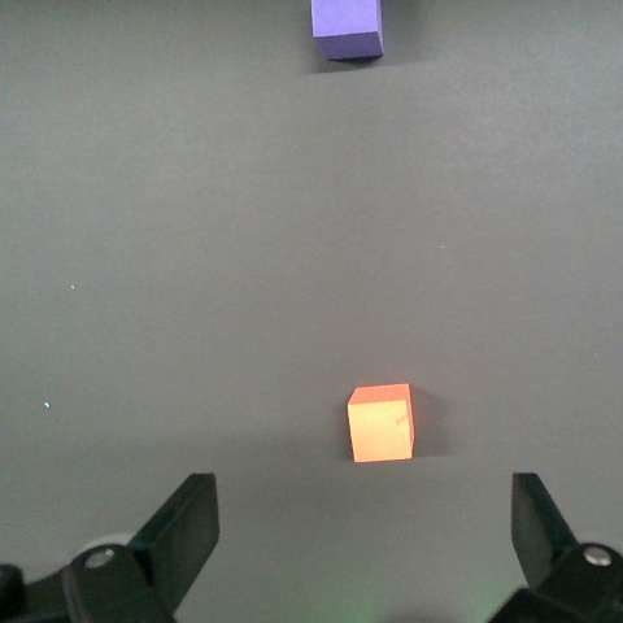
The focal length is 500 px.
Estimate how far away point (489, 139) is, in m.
0.522
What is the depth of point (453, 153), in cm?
52.7
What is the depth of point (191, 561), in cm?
13.5
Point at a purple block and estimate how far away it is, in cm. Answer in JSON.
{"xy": [345, 25], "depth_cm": 46.4}
